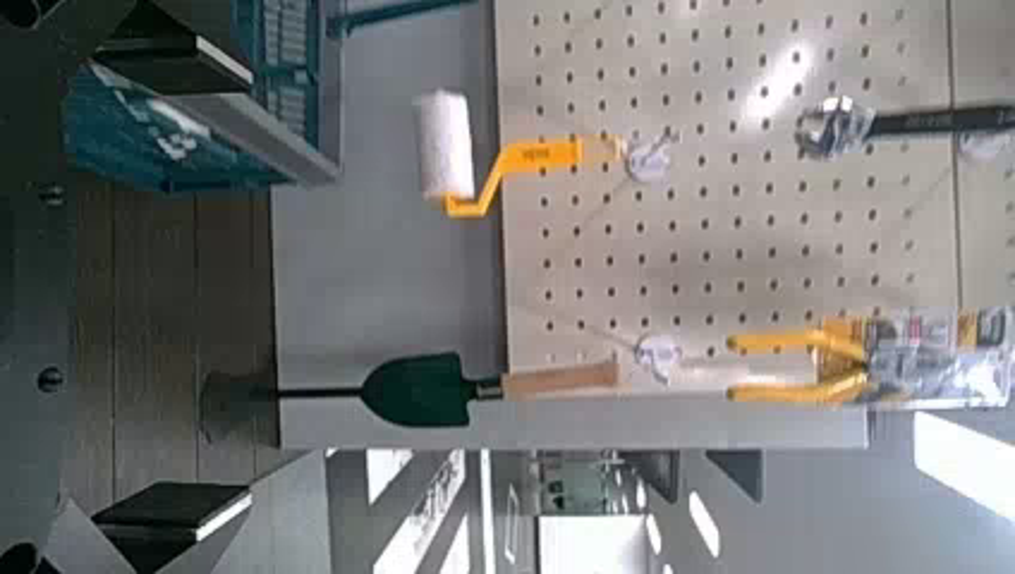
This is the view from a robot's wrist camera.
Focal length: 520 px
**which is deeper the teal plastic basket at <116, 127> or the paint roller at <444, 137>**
The paint roller is more distant.

